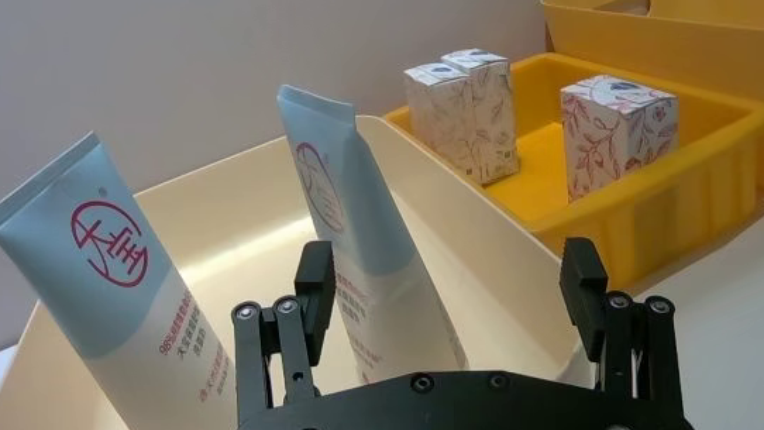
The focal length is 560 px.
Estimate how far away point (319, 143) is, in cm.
18.9
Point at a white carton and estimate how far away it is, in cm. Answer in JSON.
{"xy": [620, 123], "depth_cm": 29.0}
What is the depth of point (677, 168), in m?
0.29
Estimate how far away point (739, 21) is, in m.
0.55
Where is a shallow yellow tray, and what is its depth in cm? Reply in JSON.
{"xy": [231, 222], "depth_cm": 46.4}
